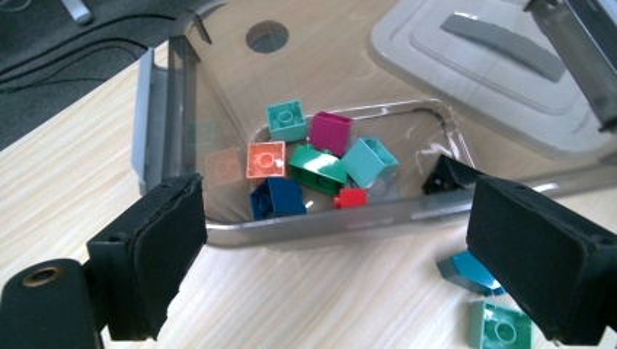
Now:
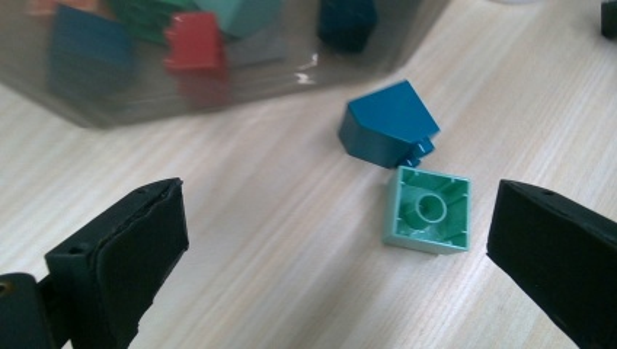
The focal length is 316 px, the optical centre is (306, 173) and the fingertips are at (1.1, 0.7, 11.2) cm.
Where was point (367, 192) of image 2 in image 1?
[457, 307]
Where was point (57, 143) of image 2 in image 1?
[255, 256]
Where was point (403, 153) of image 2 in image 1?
[485, 289]
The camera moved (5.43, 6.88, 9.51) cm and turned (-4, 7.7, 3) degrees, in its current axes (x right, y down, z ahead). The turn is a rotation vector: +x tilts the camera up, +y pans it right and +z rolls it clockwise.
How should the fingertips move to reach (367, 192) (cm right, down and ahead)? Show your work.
In image 1: (457, 307)
Lens distortion: small
With the camera's turn undone = (457, 307) rotated by (4, -7.7, -3) degrees = (410, 269)
Disparity in y = 269 - 192 = 77 px
Pixels from centre = 269 - 173 = 96 px
Depth = (focal length × move down - pixels from centre × move ahead) / disparity = (316 × 6.88 - 96 × 9.51) / 77 = (2174.08 - 912.96) / 77 = 1261.12 / 77 = 16.4 cm
Right of the camera = (x - centre x) × depth / focal length = (367 - 306) × 16.4 / 316 = 3.2 cm
Down from the camera = (y - centre y) × depth / focal length = (192 - 173) × 16.4 / 316 = 1.0 cm
From the fingertips = (right, down, depth) - fingertips = (3.2, 1.0, 16.4) - (1.1, 0.7, 11.2) = (2.1, 0.3, 5.2) cm
Between the fingers? no
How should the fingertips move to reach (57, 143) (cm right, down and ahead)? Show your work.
In image 1: (255, 256)
Lens distortion: small
With the camera's turn undone = (255, 256) rotated by (4, -7.7, -3) degrees = (215, 239)
Disparity in x = 215 - 57 = 158 px
Pixels from centre = 215 - 306 = -91 px
Depth = (focal length × move right - pixels from centre × move ahead) / disparity = (316 × 5.43 - (-91) × 9.51) / 158 = (1715.88 - (-865.41)) / 158 = 2581.29 / 158 = 16.3 cm
Right of the camera ≈ -13.0 cm
Down from the camera ≈ -1.6 cm
From the fingertips = (right, down, depth) - fingertips = (-13.0, -1.6, 16.3) - (1.1, 0.7, 11.2) = (-14.1, -2.3, 5.1) cm
Between the fingers? no
